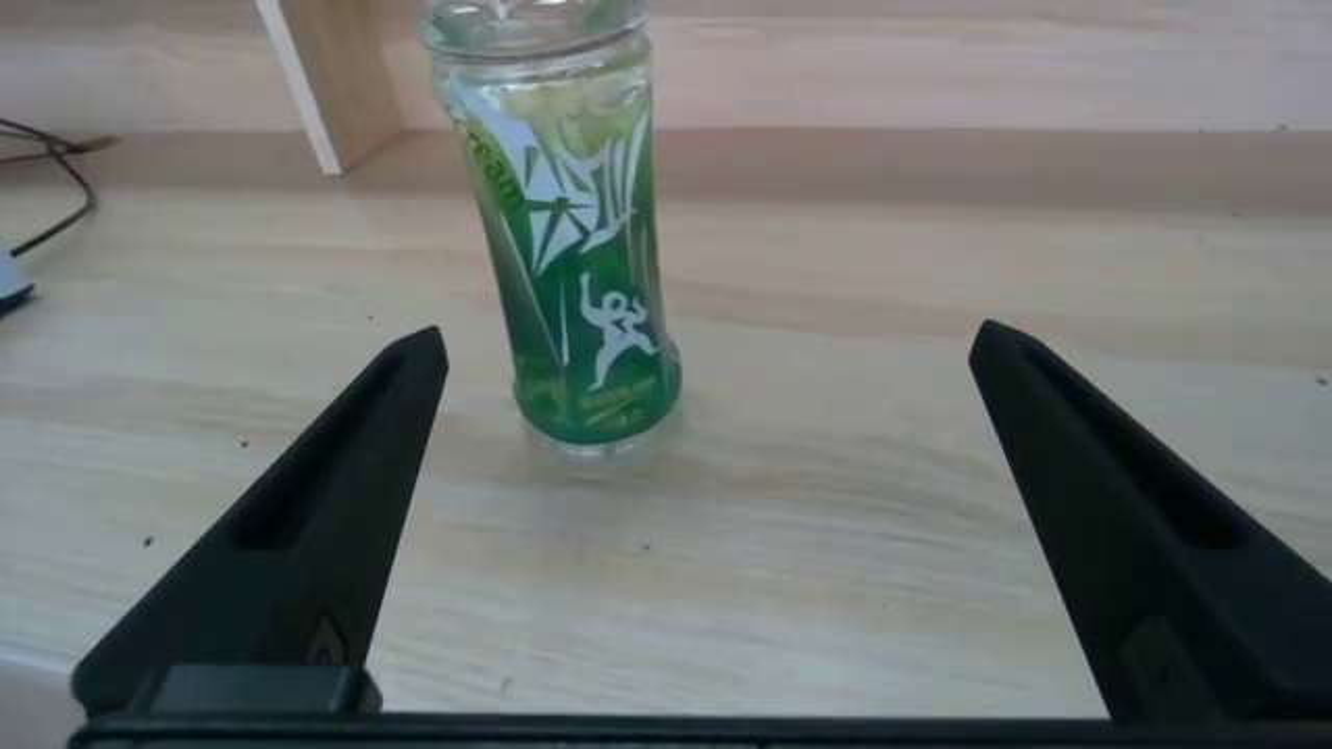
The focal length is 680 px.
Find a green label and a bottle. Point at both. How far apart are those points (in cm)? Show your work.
Green label: at (562, 169), depth ≈ 19.3 cm
Bottle: at (544, 61), depth ≈ 17.3 cm
Gap across the image ≈ 2.2 cm
Depth gap = 19.3 - 17.3 = 2.0 cm
Straight-line distance = sqrt(gap across the image^2 + depth gap^2) = sqrt(2.2^2 + 2.0^2) = 3.0 cm
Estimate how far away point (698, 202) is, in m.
0.464
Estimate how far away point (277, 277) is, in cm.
44.0
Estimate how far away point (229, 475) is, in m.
0.302
